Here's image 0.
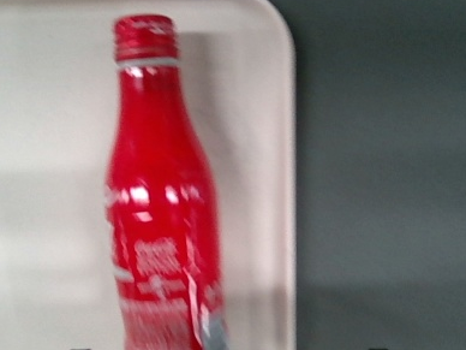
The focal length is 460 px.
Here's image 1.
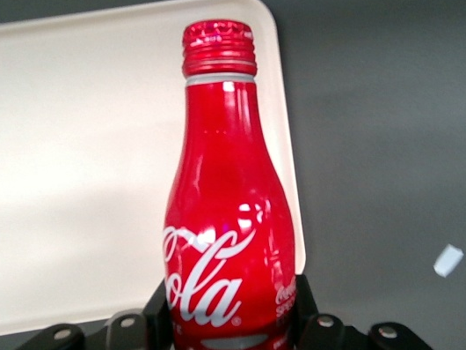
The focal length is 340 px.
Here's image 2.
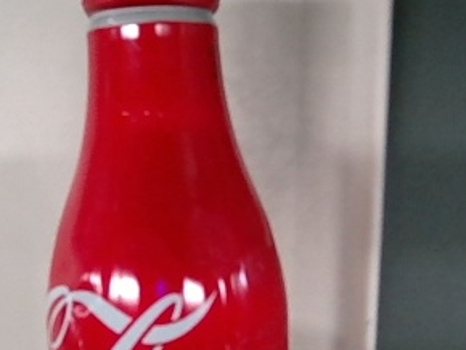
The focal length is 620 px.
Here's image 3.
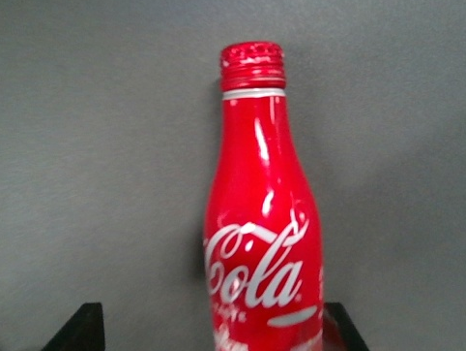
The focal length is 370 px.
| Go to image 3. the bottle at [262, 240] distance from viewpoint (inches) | 5 |
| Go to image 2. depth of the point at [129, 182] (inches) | 4 |
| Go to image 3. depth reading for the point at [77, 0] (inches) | 7 |
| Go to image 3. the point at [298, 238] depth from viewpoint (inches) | 5 |
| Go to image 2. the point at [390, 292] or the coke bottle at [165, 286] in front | coke bottle at [165, 286] |
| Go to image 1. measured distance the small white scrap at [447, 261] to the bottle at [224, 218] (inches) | 12 |
